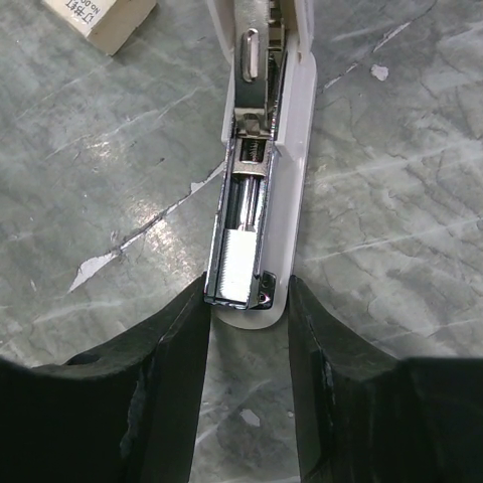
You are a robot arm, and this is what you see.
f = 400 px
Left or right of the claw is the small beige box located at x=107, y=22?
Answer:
The answer is left.
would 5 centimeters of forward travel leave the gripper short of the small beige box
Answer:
Yes.
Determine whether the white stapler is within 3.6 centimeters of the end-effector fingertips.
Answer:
No.
